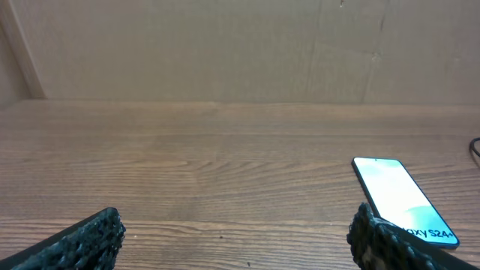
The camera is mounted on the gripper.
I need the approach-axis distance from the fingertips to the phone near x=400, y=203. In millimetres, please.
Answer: 174mm
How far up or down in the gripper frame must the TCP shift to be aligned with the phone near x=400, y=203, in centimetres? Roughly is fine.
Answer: 15cm down
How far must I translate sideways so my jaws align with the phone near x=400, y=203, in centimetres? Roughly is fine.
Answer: 21cm to the right
